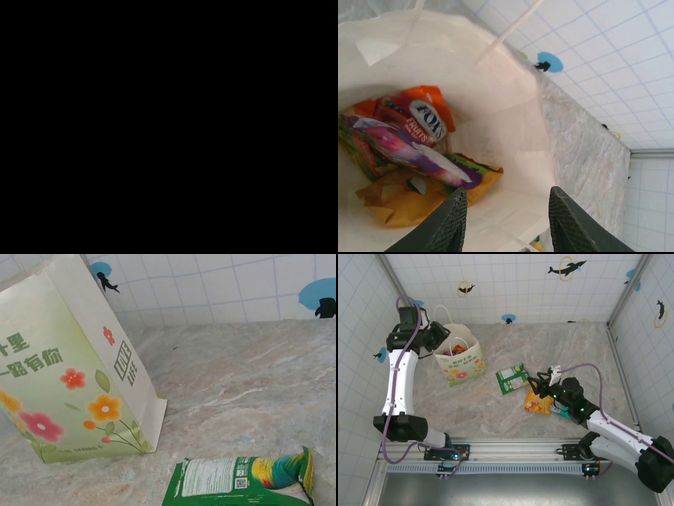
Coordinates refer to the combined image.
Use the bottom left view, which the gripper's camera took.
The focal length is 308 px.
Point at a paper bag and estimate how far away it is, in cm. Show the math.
Location: (72, 411)
Edges: (4, 410), (126, 337)
Size in pixels = sqrt((126 - 4)^2 + (410 - 337)^2) = 142 px
Actual size: about 19.6 cm
Distance from the camera = focal length * actual size / size in pixels = 308 * 19.6 / 142 = 42.5 cm
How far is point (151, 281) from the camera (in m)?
0.725
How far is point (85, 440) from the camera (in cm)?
41.9
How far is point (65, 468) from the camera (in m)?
0.487
